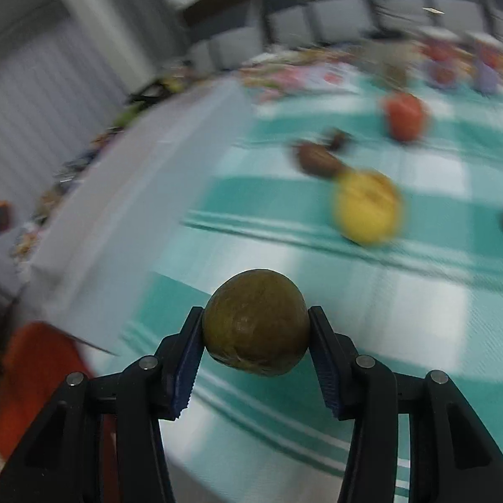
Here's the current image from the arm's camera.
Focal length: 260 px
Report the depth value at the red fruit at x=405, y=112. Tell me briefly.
Estimated at 239 millimetres.
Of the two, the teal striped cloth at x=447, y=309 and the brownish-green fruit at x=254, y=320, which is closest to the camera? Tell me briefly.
The nearer one is the brownish-green fruit.
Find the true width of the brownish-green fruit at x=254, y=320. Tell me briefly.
Maybe 44 millimetres.
